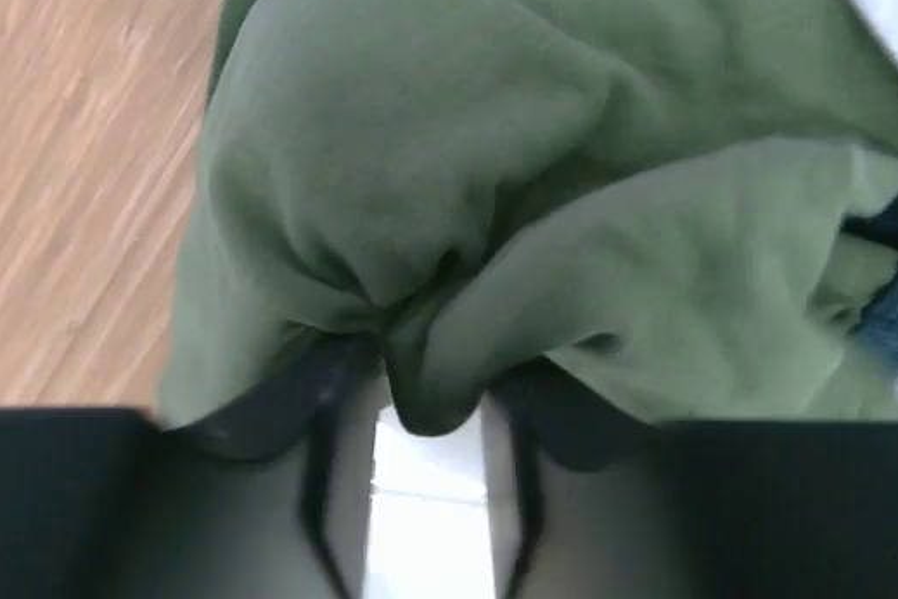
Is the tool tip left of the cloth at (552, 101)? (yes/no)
yes
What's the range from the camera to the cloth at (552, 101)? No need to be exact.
The depth is 12 cm.
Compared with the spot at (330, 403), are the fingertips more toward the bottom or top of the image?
The fingertips are closer to the top edge than the spot at (330, 403).
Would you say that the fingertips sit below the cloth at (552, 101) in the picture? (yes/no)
Yes.
